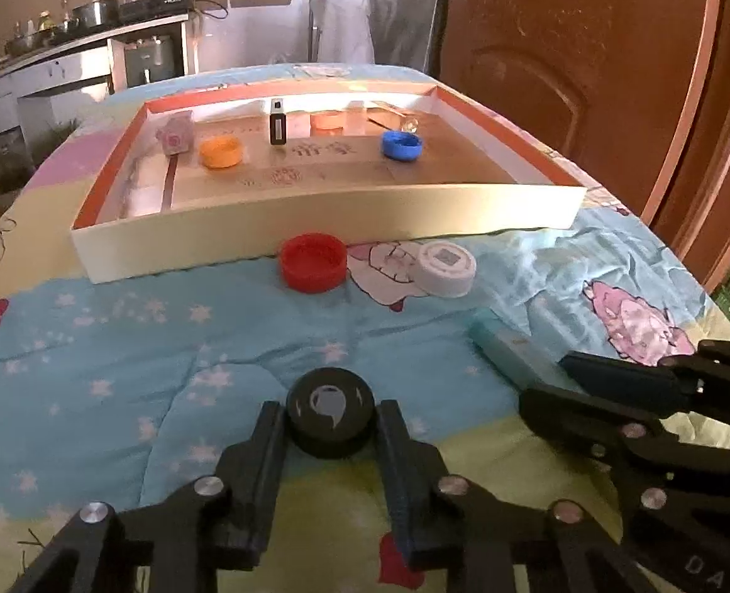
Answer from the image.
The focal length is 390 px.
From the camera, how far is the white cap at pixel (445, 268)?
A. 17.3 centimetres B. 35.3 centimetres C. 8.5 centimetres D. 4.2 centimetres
A

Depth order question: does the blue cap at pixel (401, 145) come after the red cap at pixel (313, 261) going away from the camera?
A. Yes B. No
A

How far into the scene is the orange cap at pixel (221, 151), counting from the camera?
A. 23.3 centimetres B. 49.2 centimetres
A

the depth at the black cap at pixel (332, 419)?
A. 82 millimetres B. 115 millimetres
B

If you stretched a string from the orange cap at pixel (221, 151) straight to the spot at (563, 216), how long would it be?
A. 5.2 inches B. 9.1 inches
B

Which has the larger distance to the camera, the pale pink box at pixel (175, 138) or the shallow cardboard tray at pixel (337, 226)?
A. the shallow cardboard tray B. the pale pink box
B

